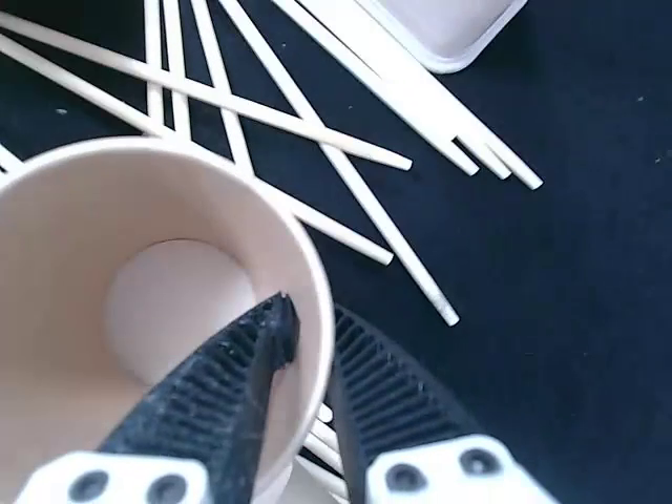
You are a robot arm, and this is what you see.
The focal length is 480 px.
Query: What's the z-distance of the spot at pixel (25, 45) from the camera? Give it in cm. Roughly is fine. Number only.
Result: 18
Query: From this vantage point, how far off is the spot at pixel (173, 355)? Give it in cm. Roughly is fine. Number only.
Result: 17
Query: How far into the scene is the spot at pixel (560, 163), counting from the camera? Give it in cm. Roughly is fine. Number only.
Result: 21
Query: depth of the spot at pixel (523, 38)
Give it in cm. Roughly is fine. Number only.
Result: 21
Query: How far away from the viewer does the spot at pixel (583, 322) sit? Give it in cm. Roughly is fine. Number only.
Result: 21
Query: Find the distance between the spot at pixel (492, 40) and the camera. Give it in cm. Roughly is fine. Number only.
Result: 21
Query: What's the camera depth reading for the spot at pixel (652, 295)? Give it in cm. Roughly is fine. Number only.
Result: 21
